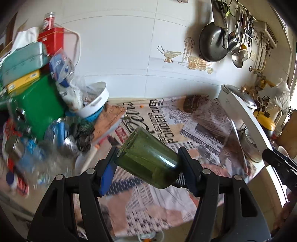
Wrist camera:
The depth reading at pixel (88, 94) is 380 millimeters.
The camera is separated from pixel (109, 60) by 408 millimeters.
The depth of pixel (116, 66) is 430 millimeters.
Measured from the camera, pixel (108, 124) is 432 millimeters away.
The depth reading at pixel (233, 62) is 437 millimeters.
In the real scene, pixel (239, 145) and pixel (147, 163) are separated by 507 millimeters, point to point.
